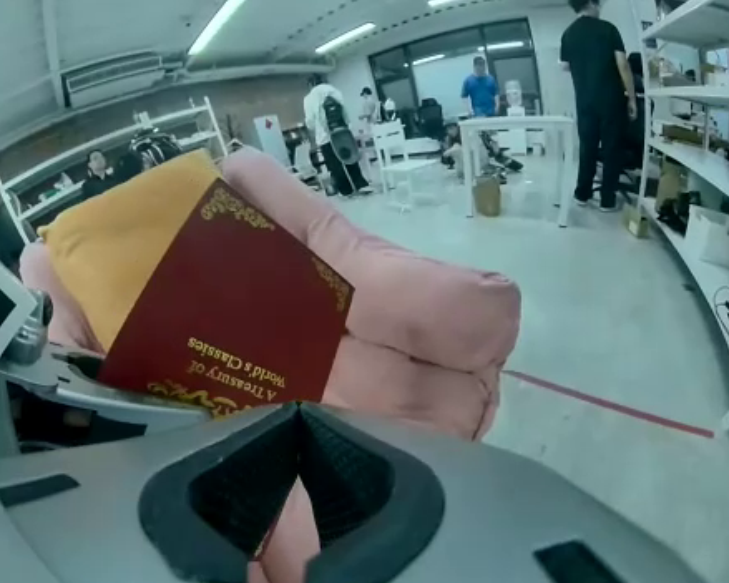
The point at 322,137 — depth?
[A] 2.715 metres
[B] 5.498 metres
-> A
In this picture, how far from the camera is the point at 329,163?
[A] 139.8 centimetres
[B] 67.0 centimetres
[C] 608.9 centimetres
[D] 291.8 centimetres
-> D
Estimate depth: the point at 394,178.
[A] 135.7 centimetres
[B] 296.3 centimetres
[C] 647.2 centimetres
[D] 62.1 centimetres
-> B
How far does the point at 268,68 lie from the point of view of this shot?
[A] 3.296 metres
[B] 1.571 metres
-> A
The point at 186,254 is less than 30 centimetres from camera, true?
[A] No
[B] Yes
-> B
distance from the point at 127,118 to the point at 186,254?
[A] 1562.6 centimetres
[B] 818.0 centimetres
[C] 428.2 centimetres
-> C
